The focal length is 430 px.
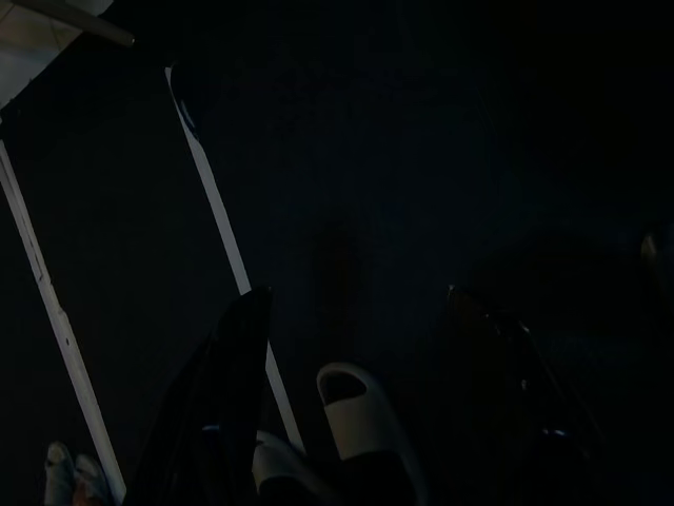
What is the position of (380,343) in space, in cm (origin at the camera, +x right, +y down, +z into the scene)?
(4.4, 10.1, 47.9)

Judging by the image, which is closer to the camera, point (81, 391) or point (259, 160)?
point (259, 160)

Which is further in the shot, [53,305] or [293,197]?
[53,305]

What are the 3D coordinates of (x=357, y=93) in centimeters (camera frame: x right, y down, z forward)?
(1.7, -16.7, 45.0)

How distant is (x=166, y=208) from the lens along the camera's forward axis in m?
0.591

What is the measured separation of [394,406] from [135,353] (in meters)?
0.424

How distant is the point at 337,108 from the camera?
1.514 ft

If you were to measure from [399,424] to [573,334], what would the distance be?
205 millimetres

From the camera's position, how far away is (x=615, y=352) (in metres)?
0.381

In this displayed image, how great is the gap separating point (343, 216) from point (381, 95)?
5.22 inches

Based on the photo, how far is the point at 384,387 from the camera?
0.484m

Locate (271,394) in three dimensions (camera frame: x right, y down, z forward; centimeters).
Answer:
(-9.1, 18.5, 55.7)

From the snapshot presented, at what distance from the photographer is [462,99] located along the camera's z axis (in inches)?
16.01

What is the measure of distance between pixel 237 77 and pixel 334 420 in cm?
41.7

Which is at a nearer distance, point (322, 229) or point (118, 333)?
point (322, 229)

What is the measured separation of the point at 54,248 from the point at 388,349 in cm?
60.9

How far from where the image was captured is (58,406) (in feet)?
2.550

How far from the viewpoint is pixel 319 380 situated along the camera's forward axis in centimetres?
51.2

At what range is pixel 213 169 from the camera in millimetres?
547

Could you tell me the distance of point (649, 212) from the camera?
35.4cm

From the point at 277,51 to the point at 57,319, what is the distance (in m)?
0.607
